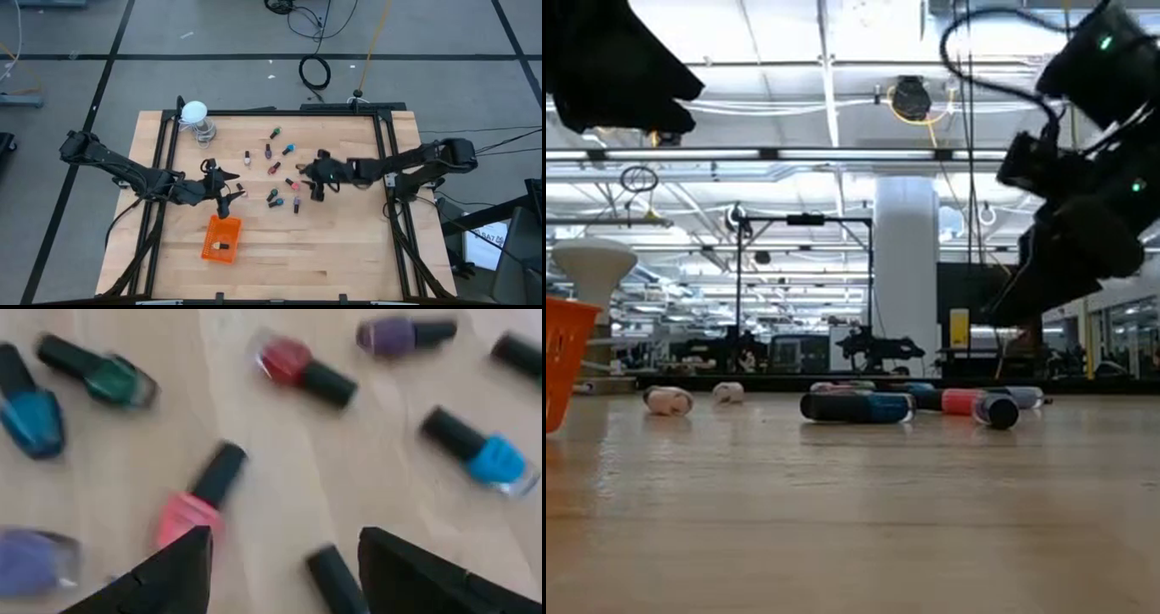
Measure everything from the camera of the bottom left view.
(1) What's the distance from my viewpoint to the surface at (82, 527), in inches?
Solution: 6.3 in.
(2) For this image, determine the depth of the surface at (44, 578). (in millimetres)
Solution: 138 mm.
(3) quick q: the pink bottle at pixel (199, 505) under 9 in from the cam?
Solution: Yes.
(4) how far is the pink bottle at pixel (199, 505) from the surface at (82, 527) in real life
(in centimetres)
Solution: 5.3 cm.
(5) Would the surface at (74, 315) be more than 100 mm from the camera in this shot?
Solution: Yes.
